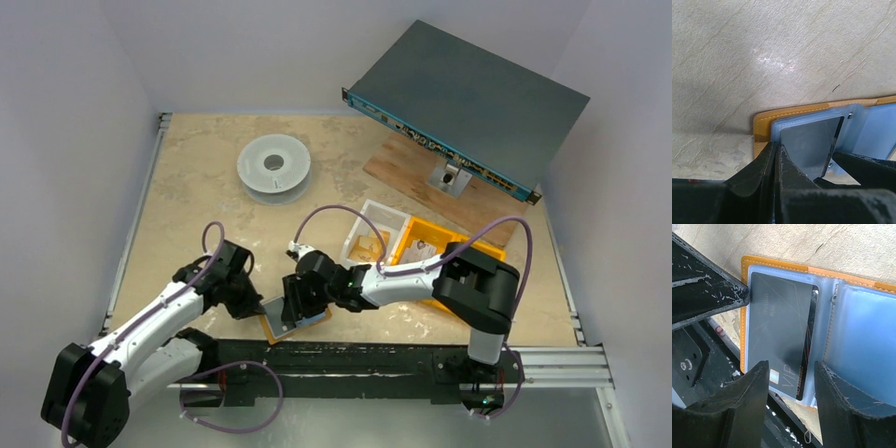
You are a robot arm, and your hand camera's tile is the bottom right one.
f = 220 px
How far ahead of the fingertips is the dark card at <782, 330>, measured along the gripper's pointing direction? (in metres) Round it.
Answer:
0.02 metres
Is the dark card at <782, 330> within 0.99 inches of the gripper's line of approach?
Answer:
yes
